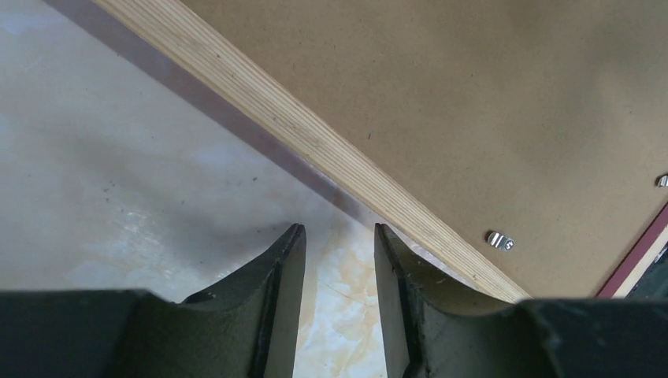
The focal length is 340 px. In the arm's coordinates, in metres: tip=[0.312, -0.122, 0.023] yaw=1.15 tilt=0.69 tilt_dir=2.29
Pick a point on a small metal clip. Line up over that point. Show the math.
Small metal clip: at (499, 240)
Spot straight below the gripper: (332, 225)
Error right in the image: about 0.099 m
Error up in the image: about -0.019 m
Image right, in the arm's axes = (cos(yaw), sin(yaw)) = (cos(1.15), sin(1.15)) = (0.408, 0.913)
Image up, in the arm's axes = (-sin(yaw), cos(yaw)) = (-0.913, 0.408)
Move = error right * image right + error up * image up = 0.099 * (0.408, 0.913) + (-0.019) * (-0.913, 0.408) = (0.058, 0.083) m
New position = tip + move = (0.312, -0.122) + (0.058, 0.083) = (0.370, -0.039) m
Length of the move = sqrt(0.058^2 + 0.083^2) = 0.101 m
Lined up already (within 0.02 m)? 0.101 >= 0.02, so no
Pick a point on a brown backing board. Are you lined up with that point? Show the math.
Brown backing board: at (495, 96)
Spot straight below the gripper: (332, 225)
Error right in the image: about 0.081 m
Error up in the image: about 0.059 m
Image right, in the arm's axes = (cos(yaw), sin(yaw)) = (cos(1.15), sin(1.15)) = (0.408, 0.913)
Image up, in the arm's axes = (-sin(yaw), cos(yaw)) = (-0.913, 0.408)
Move = error right * image right + error up * image up = 0.081 * (0.408, 0.913) + 0.059 * (-0.913, 0.408) = (-0.021, 0.098) m
New position = tip + move = (0.312, -0.122) + (-0.021, 0.098) = (0.291, -0.024) m
Length of the move = sqrt((-0.021)^2 + 0.098^2) = 0.100 m
Lined up (within 0.02 m)? 0.100 >= 0.02, so no
